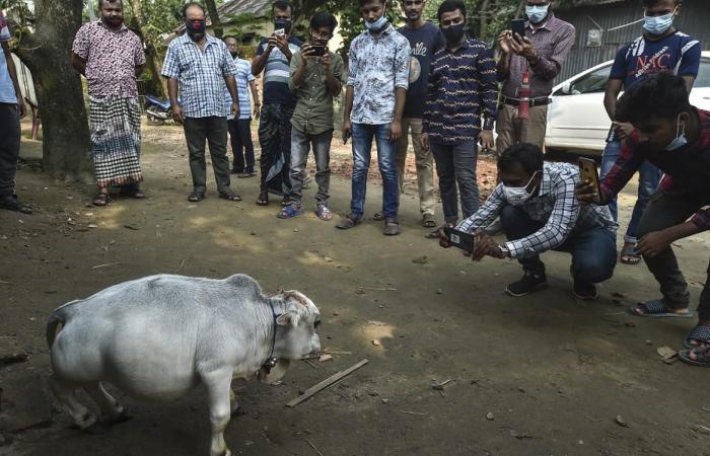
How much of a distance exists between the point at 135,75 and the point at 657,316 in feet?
17.3

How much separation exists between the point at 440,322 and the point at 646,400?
122 cm

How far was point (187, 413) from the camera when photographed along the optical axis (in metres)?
2.41

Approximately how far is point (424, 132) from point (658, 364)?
113 inches

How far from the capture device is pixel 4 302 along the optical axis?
10.7 feet

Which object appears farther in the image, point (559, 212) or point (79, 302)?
point (559, 212)

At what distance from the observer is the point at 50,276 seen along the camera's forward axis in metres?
3.76

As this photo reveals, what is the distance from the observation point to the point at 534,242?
134 inches

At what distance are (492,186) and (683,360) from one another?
464cm

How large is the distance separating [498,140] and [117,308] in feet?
13.9

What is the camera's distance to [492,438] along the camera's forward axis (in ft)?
7.69

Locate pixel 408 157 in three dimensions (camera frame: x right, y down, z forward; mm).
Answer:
(939, -1243, 9539)

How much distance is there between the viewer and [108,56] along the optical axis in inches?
213

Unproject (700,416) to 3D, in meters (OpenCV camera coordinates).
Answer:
(1.61, 0.88, 2.52)

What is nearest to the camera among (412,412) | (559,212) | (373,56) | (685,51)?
(412,412)

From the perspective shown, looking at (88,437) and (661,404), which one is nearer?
(88,437)

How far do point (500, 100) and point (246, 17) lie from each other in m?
10.6

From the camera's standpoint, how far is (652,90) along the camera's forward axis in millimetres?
2854

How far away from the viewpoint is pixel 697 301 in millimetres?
3842

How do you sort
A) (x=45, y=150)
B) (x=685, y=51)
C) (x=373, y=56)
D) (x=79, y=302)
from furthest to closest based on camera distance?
1. (x=45, y=150)
2. (x=373, y=56)
3. (x=685, y=51)
4. (x=79, y=302)

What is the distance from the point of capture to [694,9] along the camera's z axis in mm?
11852

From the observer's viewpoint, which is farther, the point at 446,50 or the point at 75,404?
the point at 446,50

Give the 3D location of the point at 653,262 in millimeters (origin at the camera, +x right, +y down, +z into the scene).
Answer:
(1925, 226, 3488)
